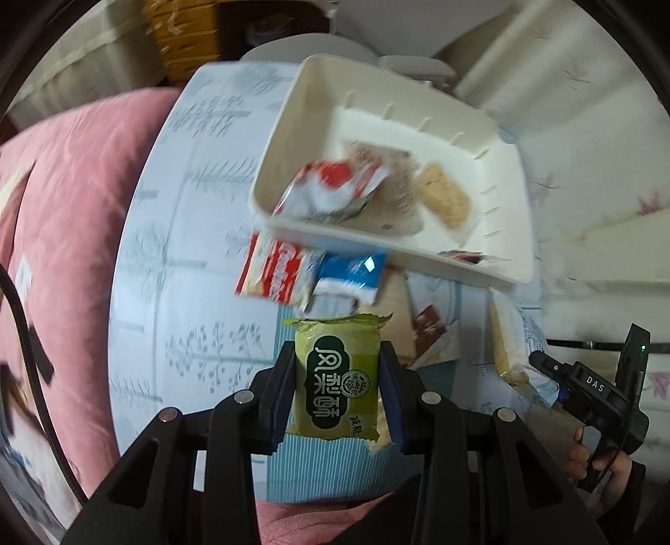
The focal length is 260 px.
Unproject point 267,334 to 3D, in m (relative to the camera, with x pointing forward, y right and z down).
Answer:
(0.266, -0.070, 0.053)

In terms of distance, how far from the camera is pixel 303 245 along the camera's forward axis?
262mm

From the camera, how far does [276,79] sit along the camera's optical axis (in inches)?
12.26

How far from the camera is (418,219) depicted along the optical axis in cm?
31.2

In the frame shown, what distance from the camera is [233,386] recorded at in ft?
0.826

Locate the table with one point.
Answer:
[176,260]

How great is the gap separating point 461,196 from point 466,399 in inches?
10.91

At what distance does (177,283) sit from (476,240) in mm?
394

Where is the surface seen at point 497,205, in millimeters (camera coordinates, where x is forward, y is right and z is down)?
(310, 240, -116)

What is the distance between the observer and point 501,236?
0.980 feet

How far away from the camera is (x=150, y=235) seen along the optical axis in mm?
253

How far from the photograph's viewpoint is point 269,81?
30.9 centimetres

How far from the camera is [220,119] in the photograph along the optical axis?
0.287 m

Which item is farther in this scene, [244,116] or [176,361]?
[244,116]

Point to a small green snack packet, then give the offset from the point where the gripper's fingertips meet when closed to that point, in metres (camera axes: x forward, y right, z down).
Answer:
(337,380), offset (-0.024, 0.002, 0.006)

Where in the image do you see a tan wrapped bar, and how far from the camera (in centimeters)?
[400, 310], 24.7 centimeters

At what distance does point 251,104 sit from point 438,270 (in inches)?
13.57

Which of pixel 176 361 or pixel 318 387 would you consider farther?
pixel 176 361

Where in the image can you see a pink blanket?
[63, 234]

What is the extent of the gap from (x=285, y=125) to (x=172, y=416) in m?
0.271

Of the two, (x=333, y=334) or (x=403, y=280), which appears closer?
(x=333, y=334)
